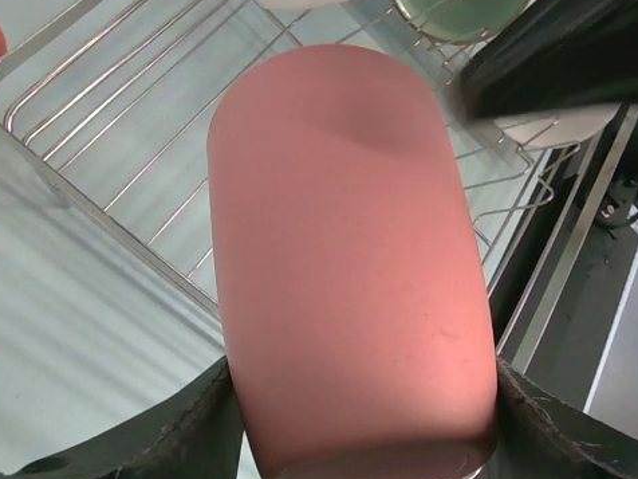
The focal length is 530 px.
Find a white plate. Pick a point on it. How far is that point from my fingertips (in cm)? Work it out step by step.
Where the fingertips would meet: at (365, 368), depth ≈ 14.9 cm
White plate: at (562, 128), depth ≈ 44.4 cm
Forward = object depth - fingertip depth = 44.4 - 14.9 = 29.5 cm
Right of the fingertips ≈ 16.4 cm
Down from the fingertips ≈ -16.9 cm
Straight-line distance = sqrt(forward^2 + right^2 + down^2) = sqrt(29.5^2 + 16.4^2 + (-16.9)^2) = 37.7 cm
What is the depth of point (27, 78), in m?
0.310
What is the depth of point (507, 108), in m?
0.103
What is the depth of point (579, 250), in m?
0.542
